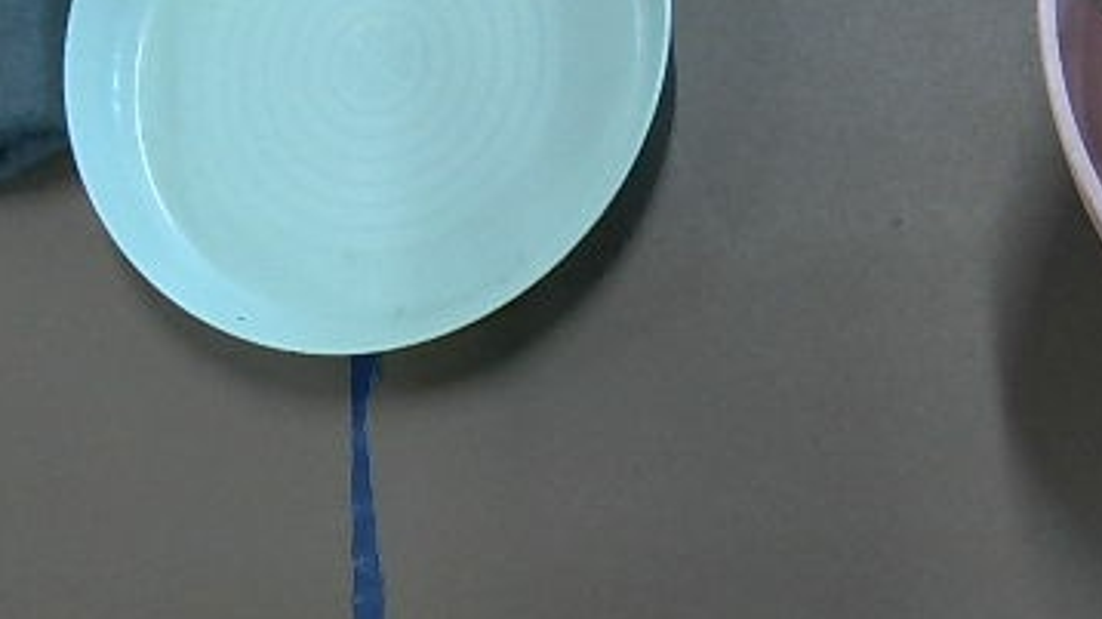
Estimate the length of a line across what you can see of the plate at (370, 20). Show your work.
True span: about 18.3 cm
Opposite edges: (66, 72), (663, 72)
Apparent span = 663 - 66 = 597 px
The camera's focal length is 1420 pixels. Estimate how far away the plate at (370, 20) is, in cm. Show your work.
Depth = focal length * true span / apparent span = 1420 * 18.3 / 597 = 43.5 cm
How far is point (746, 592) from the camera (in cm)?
39.6
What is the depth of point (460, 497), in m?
0.42
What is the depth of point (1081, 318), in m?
0.39
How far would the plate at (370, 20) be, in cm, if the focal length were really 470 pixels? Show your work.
Depth = focal length * true span / apparent span = 470 * 18.3 / 597 = 14.4 cm
